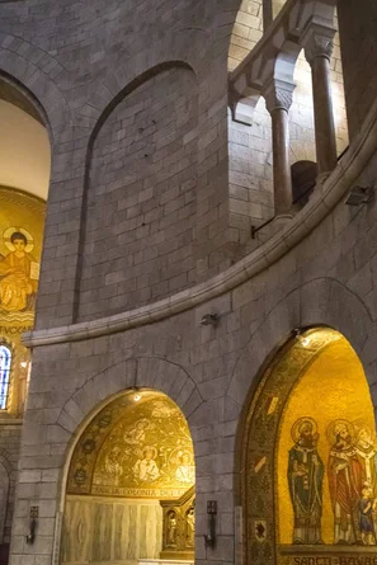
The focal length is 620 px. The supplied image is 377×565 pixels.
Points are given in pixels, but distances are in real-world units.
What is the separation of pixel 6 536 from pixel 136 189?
12460 millimetres

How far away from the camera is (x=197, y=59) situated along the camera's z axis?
11444mm

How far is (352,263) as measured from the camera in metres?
6.03

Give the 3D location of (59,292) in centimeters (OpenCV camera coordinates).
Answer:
(-245, 20, 1173)

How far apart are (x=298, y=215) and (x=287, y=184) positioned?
1895mm

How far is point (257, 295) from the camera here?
806 centimetres

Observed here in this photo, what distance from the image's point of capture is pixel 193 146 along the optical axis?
11.0 metres

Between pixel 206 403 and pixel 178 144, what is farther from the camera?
pixel 178 144

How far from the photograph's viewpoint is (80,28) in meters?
14.2

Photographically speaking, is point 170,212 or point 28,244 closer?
point 170,212

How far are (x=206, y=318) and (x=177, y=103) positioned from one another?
4974 millimetres

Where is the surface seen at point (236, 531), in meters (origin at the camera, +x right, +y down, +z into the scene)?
(0.60, 3.07, 7.43)

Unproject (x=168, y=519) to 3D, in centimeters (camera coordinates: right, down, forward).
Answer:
(-36, 419, 1066)

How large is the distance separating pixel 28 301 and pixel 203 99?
12290mm

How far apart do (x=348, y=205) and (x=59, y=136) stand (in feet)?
29.3

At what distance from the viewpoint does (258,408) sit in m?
7.82

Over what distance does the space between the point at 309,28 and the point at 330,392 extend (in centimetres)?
492

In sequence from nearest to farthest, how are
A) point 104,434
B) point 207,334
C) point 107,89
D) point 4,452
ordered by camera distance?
point 207,334, point 104,434, point 107,89, point 4,452

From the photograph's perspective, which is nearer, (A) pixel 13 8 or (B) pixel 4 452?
(A) pixel 13 8

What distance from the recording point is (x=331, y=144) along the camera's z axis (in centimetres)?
769

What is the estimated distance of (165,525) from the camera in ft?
35.1

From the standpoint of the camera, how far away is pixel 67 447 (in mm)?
10202

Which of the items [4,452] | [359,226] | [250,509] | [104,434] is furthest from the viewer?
[4,452]
